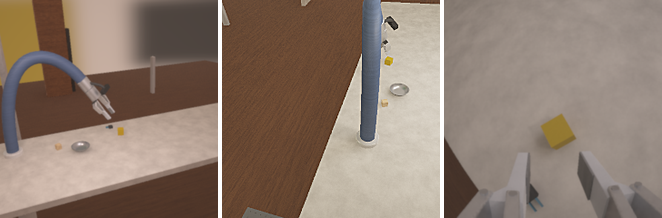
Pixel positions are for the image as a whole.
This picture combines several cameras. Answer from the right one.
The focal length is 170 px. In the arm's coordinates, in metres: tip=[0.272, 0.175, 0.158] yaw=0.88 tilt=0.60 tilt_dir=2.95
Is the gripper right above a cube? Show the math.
Cube: at (558, 132)
Spot straight below the gripper: (570, 165)
Gap right in the image ≈ -0.010 m
Gap up in the image ≈ 0.042 m
Image right, in the arm's axes = (cos(yaw), sin(yaw)) = (cos(0.88), sin(0.88)) = (0.637, 0.771)
Image up, in the arm's axes = (-sin(yaw), cos(yaw)) = (-0.771, 0.637)
Move = gap right × image right + gap up × image up = -0.010 × (0.637, 0.771) + 0.042 × (-0.771, 0.637) = (-0.039, 0.019) m
Target = tip + move = (0.272, 0.175) + (-0.039, 0.019) = (0.233, 0.194) m
Distance to move = √((-0.039)² + 0.019²) = 0.043 m
Lined up (within 0.02 m)? 0.043 ≥ 0.02, so no
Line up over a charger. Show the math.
Charger: at (532, 196)
Spot straight below the gripper: (570, 165)
Gap right in the image ≈ -0.051 m
Gap up in the image ≈ -0.043 m
Image right, in the arm's axes = (cos(yaw), sin(yaw)) = (cos(0.88), sin(0.88)) = (0.637, 0.771)
Image up, in the arm's axes = (-sin(yaw), cos(yaw)) = (-0.771, 0.637)
Move = gap right × image right + gap up × image up = -0.051 × (0.637, 0.771) + (-0.043) × (-0.771, 0.637) = (0.001, -0.067) m
Target = tip + move = (0.272, 0.175) + (0.001, -0.067) = (0.273, 0.108) m
Distance to move = √(0.001² + (-0.067)²) = 0.067 m
Lined up already (within 0.02 m)? 0.067 ≥ 0.02, so no
